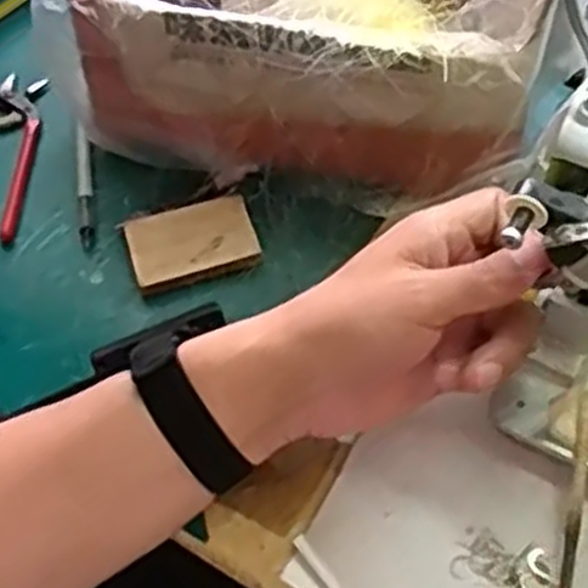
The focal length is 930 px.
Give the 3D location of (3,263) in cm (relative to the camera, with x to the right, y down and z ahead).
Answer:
(-16.9, -1.9, 54.5)

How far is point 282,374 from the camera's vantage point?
0.42 m

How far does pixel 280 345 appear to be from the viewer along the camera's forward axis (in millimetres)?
414

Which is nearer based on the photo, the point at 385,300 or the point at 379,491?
the point at 385,300

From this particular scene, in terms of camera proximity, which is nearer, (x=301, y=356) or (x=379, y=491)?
(x=301, y=356)

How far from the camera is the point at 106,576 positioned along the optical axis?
1.463 feet

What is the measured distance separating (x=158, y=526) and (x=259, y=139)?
217mm

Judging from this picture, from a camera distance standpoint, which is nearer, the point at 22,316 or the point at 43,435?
the point at 43,435

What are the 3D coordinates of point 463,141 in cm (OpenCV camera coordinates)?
(9.1, -8.2, 48.8)

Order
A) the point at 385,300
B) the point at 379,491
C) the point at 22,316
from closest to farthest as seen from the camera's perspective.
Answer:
the point at 385,300, the point at 379,491, the point at 22,316

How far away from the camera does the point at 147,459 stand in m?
0.43

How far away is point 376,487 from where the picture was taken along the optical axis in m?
0.46

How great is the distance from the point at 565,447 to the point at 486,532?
0.06 metres

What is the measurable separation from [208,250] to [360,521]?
0.572 ft

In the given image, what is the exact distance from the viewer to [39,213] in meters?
0.56

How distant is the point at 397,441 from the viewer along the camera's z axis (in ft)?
1.56

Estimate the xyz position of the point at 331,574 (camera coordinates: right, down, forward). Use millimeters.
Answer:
(17, 126, 442)

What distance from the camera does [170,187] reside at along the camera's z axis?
0.57 meters

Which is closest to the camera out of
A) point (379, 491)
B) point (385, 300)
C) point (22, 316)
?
point (385, 300)

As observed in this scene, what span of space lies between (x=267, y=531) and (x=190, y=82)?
0.795 feet

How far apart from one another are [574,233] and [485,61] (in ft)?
0.40

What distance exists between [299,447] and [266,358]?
0.08 metres

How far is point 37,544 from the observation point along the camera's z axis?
1.358ft
